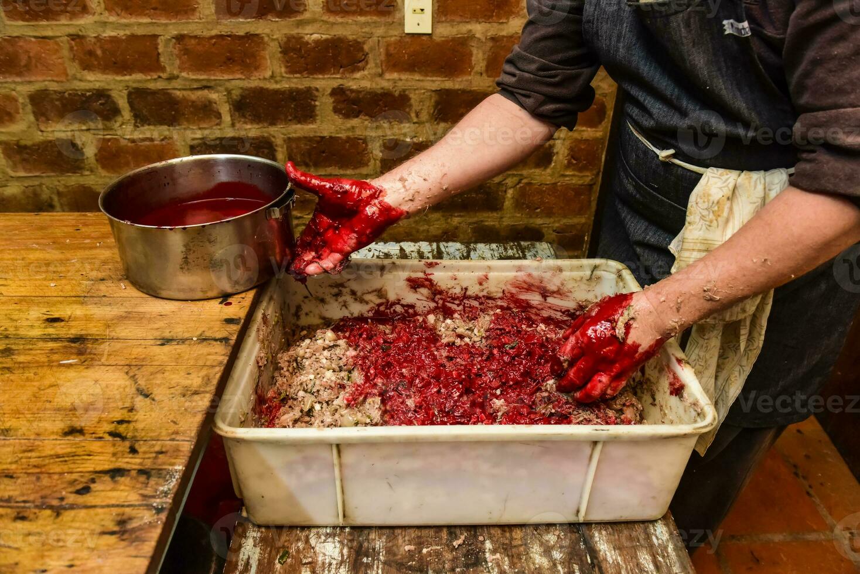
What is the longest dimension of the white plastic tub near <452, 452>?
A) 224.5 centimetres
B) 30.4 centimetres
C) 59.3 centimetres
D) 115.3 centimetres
C) 59.3 centimetres

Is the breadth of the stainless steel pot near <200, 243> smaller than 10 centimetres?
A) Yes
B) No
B) No

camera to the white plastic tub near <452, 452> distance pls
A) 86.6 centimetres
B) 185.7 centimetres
A) 86.6 centimetres

